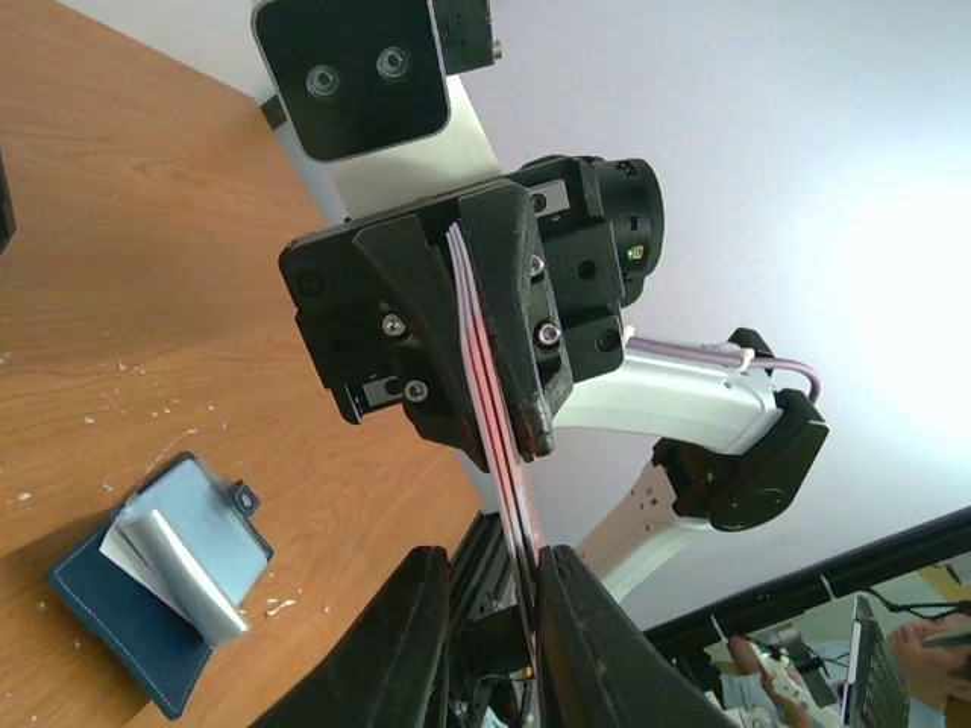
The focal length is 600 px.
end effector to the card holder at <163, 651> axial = 0.156 m
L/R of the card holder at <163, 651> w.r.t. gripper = left
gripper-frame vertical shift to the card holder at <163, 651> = 0.210 m down
